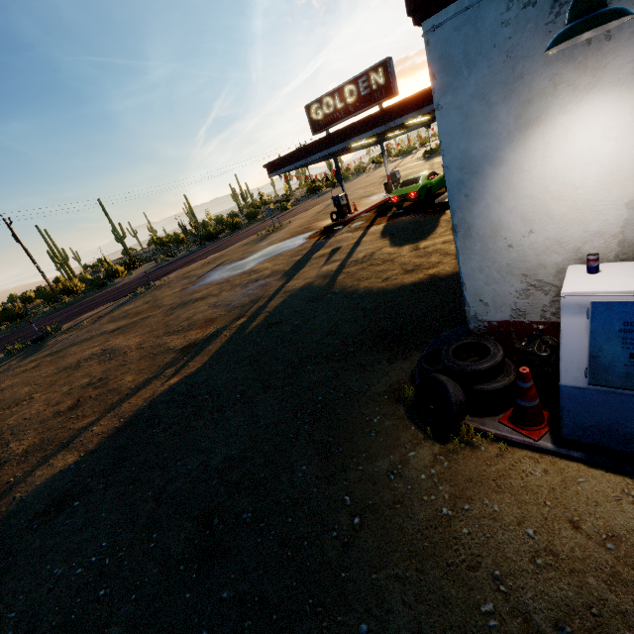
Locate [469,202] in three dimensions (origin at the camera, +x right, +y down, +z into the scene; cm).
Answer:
(166, -125, 345)

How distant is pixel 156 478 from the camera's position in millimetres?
4996

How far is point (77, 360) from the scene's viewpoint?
12086 mm

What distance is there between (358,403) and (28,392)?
11881 mm

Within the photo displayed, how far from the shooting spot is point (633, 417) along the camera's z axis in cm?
266

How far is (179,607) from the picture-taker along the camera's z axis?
3211mm

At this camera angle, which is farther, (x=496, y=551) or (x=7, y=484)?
(x=7, y=484)

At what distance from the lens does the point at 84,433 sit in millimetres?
7043

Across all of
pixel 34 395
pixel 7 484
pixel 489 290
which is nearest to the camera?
pixel 489 290

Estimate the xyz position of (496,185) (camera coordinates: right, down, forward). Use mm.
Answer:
(1827, -1334, 3221)

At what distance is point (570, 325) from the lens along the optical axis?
9.12 feet

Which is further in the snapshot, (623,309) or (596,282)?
(596,282)

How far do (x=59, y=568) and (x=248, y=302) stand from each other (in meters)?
8.50

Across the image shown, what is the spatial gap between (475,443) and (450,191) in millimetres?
2778

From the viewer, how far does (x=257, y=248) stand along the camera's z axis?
22.3 m

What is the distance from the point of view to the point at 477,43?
2.78 meters

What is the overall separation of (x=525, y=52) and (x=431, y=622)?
15.2 feet

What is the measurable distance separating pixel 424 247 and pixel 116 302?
63.5 ft

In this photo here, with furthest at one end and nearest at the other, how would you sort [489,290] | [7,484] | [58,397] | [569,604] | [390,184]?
[390,184]
[58,397]
[7,484]
[489,290]
[569,604]

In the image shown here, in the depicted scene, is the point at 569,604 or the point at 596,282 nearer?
the point at 569,604

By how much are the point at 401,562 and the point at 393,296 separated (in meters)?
5.83

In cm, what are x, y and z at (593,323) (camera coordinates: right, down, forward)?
(231, 5, 265)

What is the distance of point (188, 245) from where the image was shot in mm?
40062
